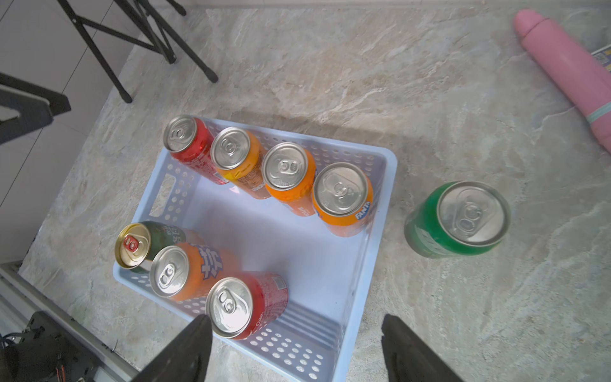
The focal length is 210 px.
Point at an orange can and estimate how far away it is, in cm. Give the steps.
Location: (289, 165)
Edge pixels: (263, 178), (314, 179)
Span in pixels = sqrt((314 - 263)^2 + (179 - 178)^2) = 51 px
Physical span ≈ 5.8 cm
Distance from the camera = focal length * physical span / span in pixels = 210 * 5.8 / 51 = 23.9 cm
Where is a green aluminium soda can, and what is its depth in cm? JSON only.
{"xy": [459, 223], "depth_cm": 18.7}
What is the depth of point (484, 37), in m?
0.333
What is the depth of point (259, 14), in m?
0.485
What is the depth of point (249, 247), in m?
0.352
